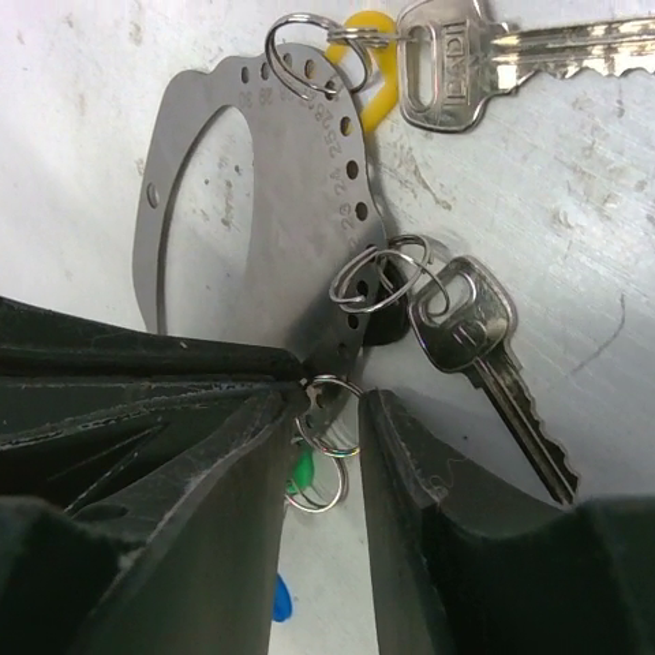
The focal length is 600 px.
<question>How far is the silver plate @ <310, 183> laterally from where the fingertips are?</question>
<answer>left 3 mm</answer>
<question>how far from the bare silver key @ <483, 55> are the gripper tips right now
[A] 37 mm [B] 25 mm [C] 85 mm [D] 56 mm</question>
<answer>[C] 85 mm</answer>
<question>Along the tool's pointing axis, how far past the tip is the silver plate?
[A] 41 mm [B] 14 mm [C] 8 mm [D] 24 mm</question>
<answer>[A] 41 mm</answer>
